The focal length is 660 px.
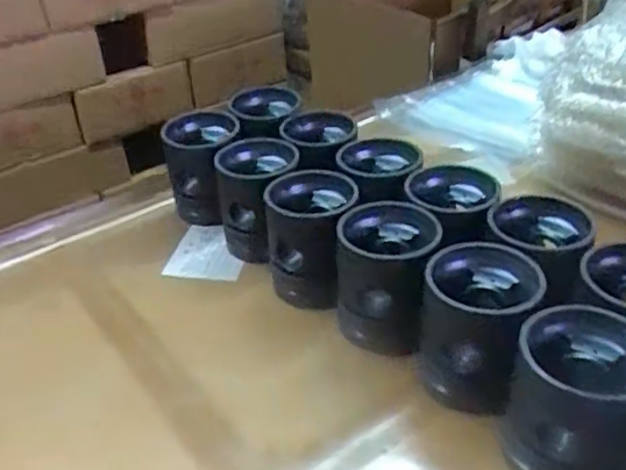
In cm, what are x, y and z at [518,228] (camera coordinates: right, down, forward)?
(19.4, -0.6, 62.0)

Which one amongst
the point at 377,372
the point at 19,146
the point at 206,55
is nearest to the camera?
the point at 377,372

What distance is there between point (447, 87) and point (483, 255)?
0.62m

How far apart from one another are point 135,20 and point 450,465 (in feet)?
5.63

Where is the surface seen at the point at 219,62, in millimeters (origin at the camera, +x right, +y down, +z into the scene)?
(-299, -551, 2095)

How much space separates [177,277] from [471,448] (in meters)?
0.37

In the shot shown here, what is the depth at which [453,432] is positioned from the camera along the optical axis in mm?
532

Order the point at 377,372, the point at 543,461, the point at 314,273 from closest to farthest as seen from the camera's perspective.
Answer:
the point at 543,461
the point at 377,372
the point at 314,273

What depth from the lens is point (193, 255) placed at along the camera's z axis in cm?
76.0

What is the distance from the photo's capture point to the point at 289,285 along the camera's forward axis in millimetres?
673

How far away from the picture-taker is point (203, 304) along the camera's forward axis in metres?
0.70

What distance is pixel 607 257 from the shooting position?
0.55 metres

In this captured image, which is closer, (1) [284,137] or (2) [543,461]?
(2) [543,461]

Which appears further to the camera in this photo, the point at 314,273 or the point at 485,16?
the point at 485,16

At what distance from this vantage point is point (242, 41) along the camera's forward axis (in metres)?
2.07

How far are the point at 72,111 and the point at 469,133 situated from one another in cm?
120.5

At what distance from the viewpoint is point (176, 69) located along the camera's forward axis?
202.5cm

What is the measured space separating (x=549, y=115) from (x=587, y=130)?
4.6 centimetres

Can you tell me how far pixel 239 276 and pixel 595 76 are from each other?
0.46 m

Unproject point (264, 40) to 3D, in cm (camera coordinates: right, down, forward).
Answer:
(-15.7, -63.4, 213.7)

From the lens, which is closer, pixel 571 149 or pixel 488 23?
pixel 571 149

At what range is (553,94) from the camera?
761 mm

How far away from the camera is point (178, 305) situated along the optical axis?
69.6 cm
